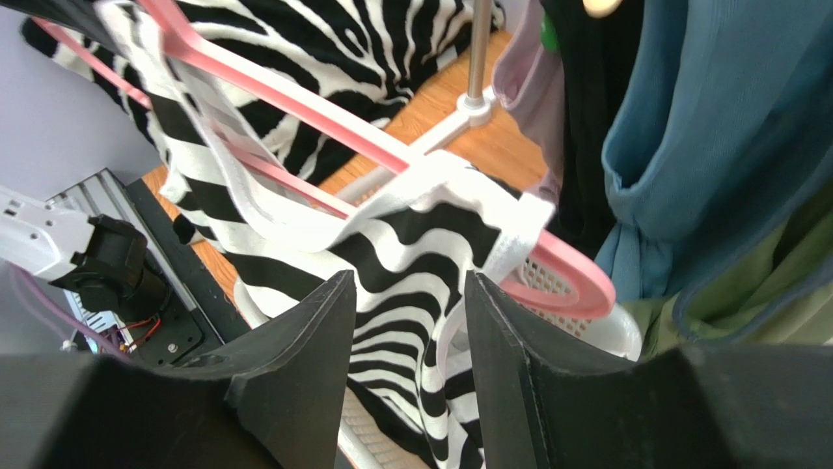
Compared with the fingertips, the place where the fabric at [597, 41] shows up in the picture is higher.
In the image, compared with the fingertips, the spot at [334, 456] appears lower.
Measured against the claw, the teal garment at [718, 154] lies right.
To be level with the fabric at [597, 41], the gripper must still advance 189mm.
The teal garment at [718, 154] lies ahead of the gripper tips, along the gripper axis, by 165mm.
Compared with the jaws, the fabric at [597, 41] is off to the right.
